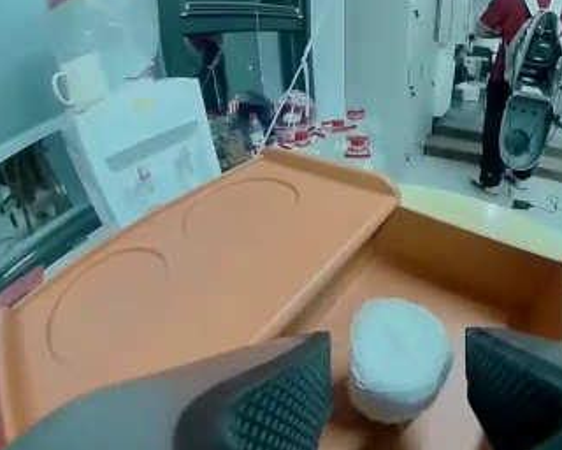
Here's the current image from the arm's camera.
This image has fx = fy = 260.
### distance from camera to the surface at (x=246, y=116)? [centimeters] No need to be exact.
Approximately 164cm

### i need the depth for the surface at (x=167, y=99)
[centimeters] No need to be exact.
Approximately 59cm

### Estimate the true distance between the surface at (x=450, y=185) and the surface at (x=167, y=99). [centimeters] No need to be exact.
Approximately 163cm

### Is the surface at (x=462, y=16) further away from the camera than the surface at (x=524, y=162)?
Yes

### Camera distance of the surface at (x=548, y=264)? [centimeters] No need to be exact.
Approximately 10cm

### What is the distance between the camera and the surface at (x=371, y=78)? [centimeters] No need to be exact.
Approximately 136cm

